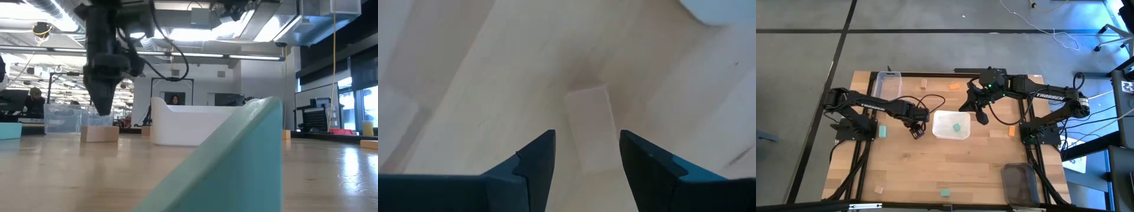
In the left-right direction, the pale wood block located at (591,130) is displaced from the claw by 0.7 centimeters to the right.
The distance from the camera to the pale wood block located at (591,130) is 14.6 centimeters.
